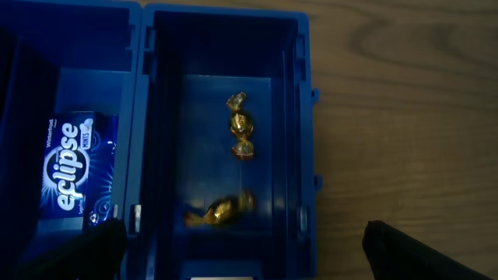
- the blue pack at (71, 175) from gripper fingertips: 151 millimeters
